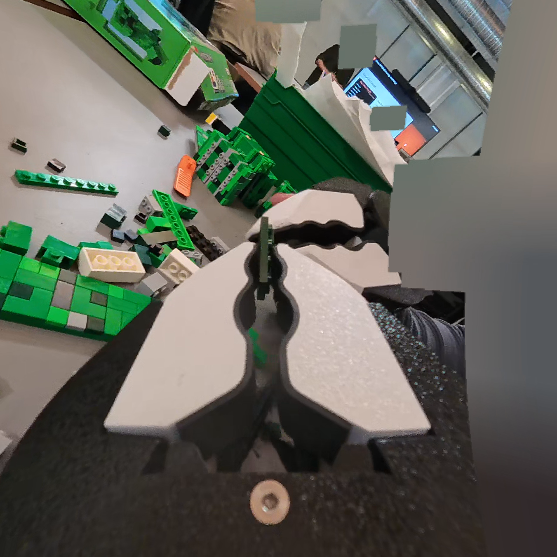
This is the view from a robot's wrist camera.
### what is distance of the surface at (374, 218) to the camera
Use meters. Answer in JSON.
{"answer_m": 0.218}

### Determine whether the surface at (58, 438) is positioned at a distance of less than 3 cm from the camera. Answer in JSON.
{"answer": false}

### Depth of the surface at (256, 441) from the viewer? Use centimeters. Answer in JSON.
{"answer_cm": 18.5}

